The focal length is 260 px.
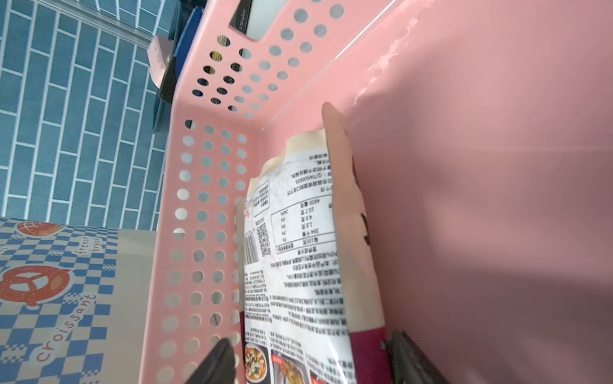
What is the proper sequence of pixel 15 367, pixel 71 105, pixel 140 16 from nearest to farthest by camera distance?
pixel 15 367, pixel 140 16, pixel 71 105

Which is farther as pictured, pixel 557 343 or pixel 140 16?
pixel 140 16

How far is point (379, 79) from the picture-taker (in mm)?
141

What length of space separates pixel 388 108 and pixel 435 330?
0.096 meters

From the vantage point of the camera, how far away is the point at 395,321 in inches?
4.62

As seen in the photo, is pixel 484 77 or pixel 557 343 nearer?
pixel 557 343

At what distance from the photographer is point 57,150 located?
688 mm

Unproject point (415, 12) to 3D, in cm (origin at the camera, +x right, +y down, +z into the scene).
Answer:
(5.3, -8.1, 12.8)

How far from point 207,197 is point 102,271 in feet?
0.573

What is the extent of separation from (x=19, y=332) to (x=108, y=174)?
0.681 meters

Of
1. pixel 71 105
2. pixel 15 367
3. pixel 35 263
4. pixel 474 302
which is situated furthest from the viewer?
pixel 71 105

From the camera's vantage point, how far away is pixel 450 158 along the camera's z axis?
105 millimetres

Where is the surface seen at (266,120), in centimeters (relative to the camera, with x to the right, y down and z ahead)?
(-3.6, -5.9, 23.7)

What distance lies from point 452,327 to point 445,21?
4.63 inches

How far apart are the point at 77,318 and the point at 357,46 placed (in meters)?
0.301

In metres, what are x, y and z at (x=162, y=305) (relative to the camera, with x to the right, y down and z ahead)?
(-0.093, 0.068, 0.166)

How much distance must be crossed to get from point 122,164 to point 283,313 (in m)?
0.860

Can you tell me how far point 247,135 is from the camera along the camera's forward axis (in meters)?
0.239

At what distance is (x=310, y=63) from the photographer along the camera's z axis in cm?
18.2

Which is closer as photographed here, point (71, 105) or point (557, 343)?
point (557, 343)

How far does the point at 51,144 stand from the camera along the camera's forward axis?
2.234 ft

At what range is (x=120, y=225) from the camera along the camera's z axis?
31.13 inches

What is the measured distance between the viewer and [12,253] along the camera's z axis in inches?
10.03
